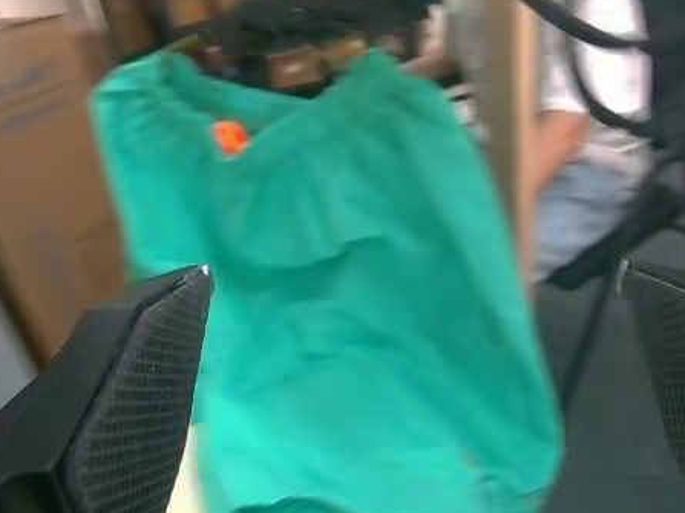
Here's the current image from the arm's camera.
> Estimate depth: the point at 259,383. (in centimetres) A rough figure will do. Tell me briefly.
Around 38 centimeters.
> Am I right that the point at 609,169 is closer to the camera than the point at 538,449, or not? True or false?
False.
> Report the point-to-point distance between the point at 609,169 and the point at 472,388. (in centimetres) A rough figure will do. Answer in a sentence.
They're about 78 centimeters apart.
> Estimate how far from the lens the point at 359,175 is. (in centimetres) A rough figure will do. Tell me briefly.
Around 37 centimeters.
> The point at 472,388 is how far from the camera in centimetres? A rough figure will do. Tell me briefly.
Somewhere near 37 centimeters.
